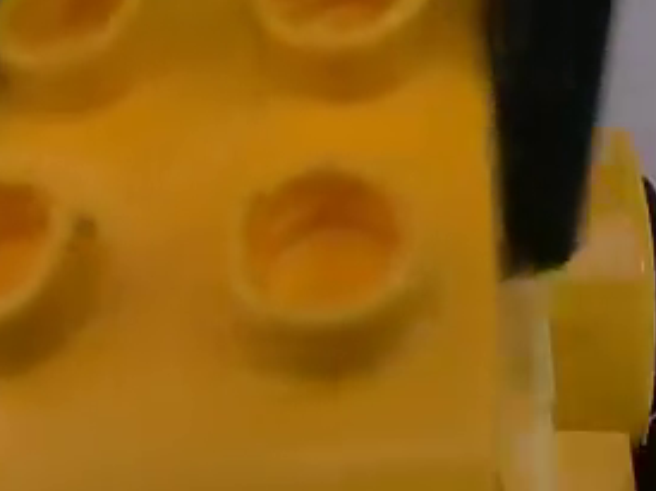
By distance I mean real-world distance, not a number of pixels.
Distance, pixel (x=312, y=473) to pixel (x=243, y=391)?

about 0.5 cm

Calculate the distance from pixel (x=630, y=51) to pixel (x=630, y=46).

about 0.1 cm

Depth-wise, pixel (x=312, y=396) or pixel (x=630, y=51): which comes first?

pixel (x=312, y=396)

For this image, is pixel (x=312, y=473) less than 5.6 cm away from the camera?

yep

